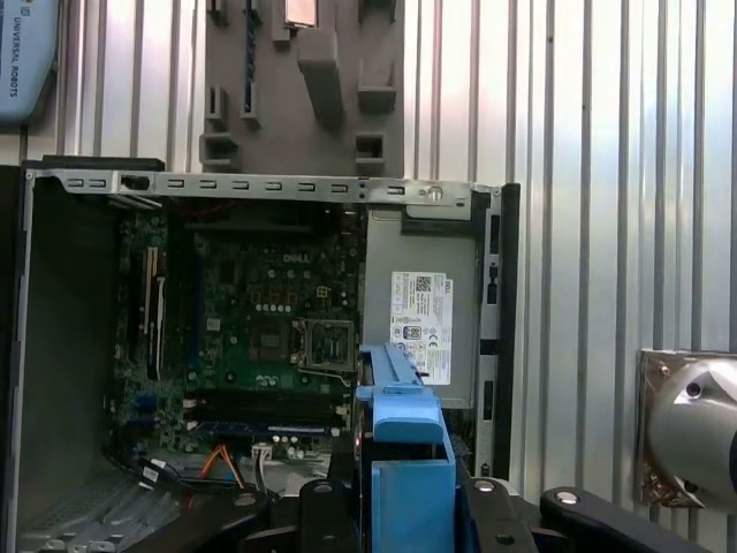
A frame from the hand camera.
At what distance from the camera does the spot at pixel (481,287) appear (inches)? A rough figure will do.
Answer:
12
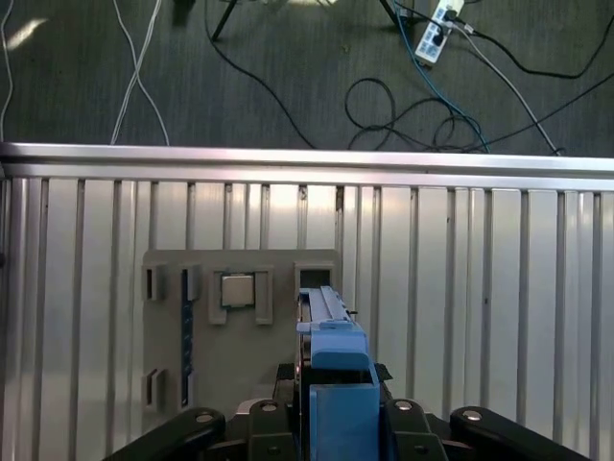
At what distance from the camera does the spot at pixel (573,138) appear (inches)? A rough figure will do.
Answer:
50
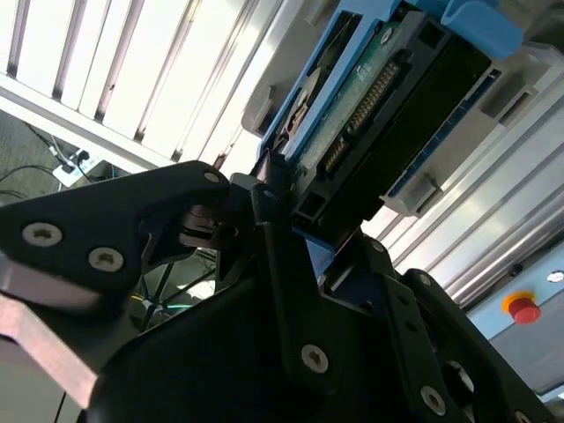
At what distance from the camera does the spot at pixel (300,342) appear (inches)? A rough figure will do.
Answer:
3
